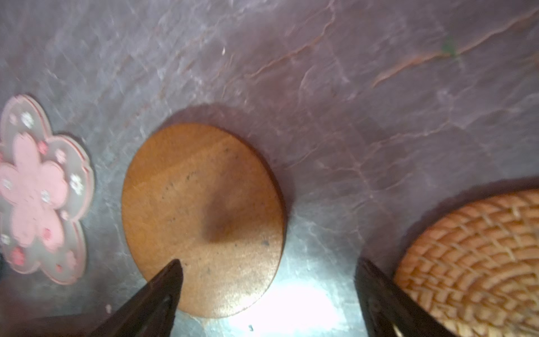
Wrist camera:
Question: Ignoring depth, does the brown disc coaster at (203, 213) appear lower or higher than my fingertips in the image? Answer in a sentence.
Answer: In the image, the brown disc coaster at (203, 213) appears higher than the fingertips.

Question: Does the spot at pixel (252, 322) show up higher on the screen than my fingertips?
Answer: No.

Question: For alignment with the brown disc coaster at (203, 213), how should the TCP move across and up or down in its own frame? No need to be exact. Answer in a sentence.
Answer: The offset is 4 cm left and 2 cm up.

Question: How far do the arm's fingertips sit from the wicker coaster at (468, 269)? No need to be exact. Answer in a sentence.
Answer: I'd put it at 9 cm.

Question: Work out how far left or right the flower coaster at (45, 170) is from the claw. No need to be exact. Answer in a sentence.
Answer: It's 19 cm left.

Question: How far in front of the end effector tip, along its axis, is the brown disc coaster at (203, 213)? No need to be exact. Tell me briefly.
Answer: 2 cm or so.

